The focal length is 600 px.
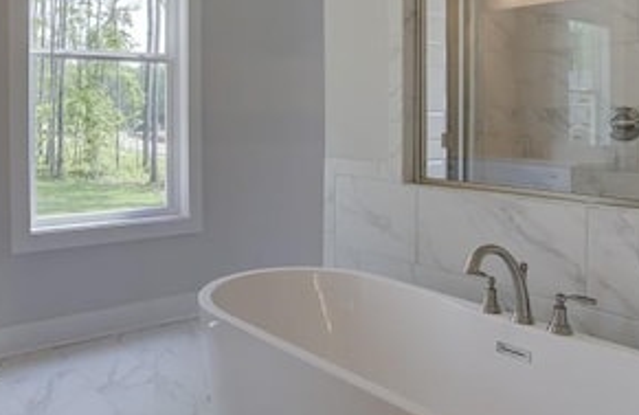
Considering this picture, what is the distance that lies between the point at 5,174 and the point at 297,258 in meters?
1.87

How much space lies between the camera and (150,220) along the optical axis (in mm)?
3175

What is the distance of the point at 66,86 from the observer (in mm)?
2824

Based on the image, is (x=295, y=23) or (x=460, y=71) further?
(x=295, y=23)

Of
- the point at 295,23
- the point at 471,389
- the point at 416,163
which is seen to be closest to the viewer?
the point at 471,389

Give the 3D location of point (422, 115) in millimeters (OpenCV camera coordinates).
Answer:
(379, -364, 2393)

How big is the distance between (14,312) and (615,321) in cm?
242

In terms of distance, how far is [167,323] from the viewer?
3309 mm

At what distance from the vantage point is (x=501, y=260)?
205cm

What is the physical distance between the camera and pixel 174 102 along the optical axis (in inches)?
127

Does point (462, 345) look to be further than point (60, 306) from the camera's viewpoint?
No

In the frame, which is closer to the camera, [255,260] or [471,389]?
[471,389]

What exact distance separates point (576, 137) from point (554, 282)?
1.88ft

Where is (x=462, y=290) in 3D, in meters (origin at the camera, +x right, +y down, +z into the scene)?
(0.47, 0.27, 2.26)

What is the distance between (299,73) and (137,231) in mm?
1406

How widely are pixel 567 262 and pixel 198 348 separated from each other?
5.75 ft

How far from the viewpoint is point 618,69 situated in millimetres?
2310

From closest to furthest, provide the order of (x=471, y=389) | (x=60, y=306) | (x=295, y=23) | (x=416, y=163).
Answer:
(x=471, y=389) → (x=416, y=163) → (x=60, y=306) → (x=295, y=23)

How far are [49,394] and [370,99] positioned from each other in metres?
1.77

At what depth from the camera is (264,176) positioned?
143 inches

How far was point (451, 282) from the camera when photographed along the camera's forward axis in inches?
90.0

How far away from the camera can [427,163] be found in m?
2.40

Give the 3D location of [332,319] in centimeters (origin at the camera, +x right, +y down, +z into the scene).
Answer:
(3, 38, 224)
